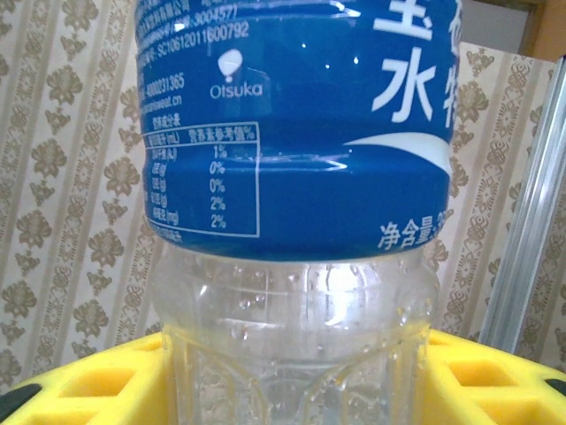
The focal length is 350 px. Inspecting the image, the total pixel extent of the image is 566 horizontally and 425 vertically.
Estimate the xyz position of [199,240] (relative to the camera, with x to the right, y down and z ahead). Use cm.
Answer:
(-1.5, 0.5, 6.2)

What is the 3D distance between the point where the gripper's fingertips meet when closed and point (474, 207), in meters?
0.60

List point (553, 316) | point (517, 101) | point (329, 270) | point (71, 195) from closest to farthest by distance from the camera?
1. point (329, 270)
2. point (553, 316)
3. point (517, 101)
4. point (71, 195)

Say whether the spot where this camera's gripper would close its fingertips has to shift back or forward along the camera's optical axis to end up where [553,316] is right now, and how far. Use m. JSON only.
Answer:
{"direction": "forward", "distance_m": 0.408}

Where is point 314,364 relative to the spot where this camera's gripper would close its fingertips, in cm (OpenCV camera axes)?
(0.4, -1.0, -3.4)

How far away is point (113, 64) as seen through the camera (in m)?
0.62

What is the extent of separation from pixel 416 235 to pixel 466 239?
61.2cm

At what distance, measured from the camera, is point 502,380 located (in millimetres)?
63

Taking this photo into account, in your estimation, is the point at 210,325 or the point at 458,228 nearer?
the point at 210,325

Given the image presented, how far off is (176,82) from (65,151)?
2.256ft

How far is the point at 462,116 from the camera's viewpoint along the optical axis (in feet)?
1.95

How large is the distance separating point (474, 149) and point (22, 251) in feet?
2.75

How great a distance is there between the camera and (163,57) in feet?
0.20

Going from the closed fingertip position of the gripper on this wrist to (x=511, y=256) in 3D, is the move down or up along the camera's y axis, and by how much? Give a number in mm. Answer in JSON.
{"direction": "down", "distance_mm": 39}

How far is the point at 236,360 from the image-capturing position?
6.1cm

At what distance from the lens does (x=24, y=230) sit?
63.3cm

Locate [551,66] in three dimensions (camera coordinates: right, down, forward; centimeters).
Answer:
(45.2, -24.7, 58.1)

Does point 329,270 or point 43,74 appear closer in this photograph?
point 329,270

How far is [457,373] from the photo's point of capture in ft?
0.22

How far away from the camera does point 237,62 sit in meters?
0.06

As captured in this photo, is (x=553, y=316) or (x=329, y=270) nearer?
(x=329, y=270)

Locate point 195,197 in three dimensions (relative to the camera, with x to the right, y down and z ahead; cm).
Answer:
(-1.6, -0.3, 6.1)

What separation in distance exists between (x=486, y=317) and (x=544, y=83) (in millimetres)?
414

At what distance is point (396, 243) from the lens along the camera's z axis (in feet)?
0.20

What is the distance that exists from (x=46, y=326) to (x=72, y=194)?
25.2 cm

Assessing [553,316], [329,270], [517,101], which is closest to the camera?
[329,270]

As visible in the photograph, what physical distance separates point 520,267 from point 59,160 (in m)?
0.83
